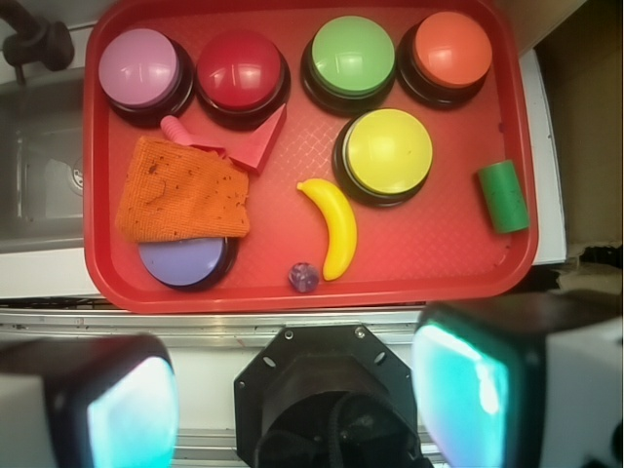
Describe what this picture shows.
A red tray beside a sink holds several colourful round buttons, an orange cloth, a yellow toy banana, a small purple ball, a green cylinder and a pink plastic object, with a gripper in the foreground.
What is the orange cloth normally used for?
Wiping and cleaning surfaces
I need to know if the purple button at pixel (182, 261) is closer than 0.6 m to the camera. Reply YES or NO.
YES
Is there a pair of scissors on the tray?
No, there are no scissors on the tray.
Which is further off, the orange cloth at pixel (186, 192) or the red tray at pixel (507, 263)?
red tray
